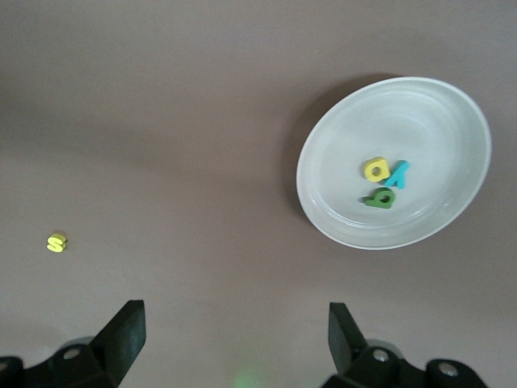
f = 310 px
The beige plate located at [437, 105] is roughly 8in across.
